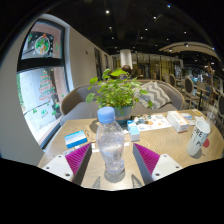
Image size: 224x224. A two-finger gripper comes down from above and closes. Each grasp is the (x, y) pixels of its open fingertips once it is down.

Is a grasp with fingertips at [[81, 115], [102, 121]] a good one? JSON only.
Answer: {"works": false, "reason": "finger_hits_object"}

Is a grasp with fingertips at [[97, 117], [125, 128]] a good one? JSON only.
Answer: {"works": true}

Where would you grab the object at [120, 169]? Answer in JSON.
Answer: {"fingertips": [[90, 129], [125, 120]]}

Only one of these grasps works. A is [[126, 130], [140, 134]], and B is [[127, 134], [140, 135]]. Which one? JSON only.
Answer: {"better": "B", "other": "blocked"}

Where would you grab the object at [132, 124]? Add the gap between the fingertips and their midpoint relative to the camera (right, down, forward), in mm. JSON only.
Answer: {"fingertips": [[125, 133], [141, 132]], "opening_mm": 76, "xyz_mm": [98, 101, 397]}

